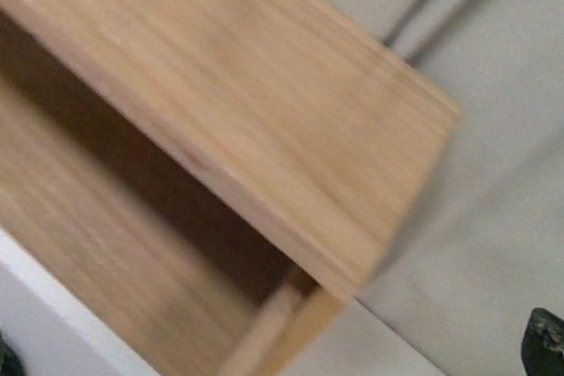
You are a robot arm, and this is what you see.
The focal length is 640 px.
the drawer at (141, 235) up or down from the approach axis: Down.
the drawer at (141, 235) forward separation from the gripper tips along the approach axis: 19 centimetres.
